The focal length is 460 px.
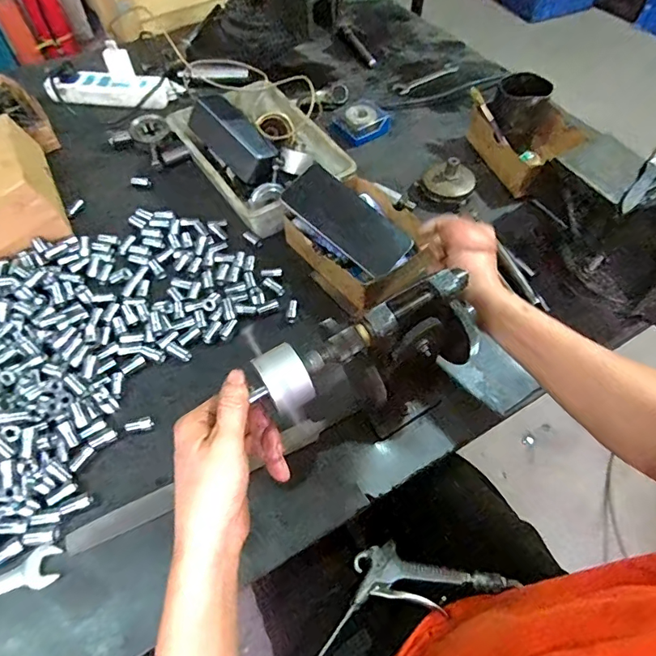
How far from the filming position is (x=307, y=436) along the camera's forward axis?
47.6 centimetres

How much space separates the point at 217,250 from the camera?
612mm

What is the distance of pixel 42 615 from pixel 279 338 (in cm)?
33.5

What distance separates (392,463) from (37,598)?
0.34m

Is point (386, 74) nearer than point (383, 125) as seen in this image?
No

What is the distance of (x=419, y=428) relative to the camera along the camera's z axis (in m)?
0.49

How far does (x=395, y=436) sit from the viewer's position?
0.49 metres

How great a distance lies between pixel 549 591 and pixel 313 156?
1.909 ft

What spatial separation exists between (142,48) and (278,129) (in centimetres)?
49.8

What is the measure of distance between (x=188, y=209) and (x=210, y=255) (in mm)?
149

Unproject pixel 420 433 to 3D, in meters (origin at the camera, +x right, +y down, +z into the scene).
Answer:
(0.100, 0.114, 0.493)

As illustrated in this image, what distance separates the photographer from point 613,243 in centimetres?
55.8

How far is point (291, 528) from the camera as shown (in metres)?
0.44

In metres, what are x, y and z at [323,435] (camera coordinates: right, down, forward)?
(-0.005, 0.112, 0.481)

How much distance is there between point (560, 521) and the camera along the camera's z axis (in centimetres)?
101.2

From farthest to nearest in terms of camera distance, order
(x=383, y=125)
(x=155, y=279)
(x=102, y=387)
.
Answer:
(x=383, y=125) → (x=155, y=279) → (x=102, y=387)

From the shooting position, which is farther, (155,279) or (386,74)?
(386,74)

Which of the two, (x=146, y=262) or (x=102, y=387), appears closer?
(x=102, y=387)

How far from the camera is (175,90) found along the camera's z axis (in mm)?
792

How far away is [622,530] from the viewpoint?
3.168ft

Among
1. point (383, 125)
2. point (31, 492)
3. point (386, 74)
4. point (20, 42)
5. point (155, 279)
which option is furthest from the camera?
point (20, 42)

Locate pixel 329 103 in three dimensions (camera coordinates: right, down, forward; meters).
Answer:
(0.002, -0.389, 0.794)

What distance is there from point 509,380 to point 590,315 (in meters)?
0.16
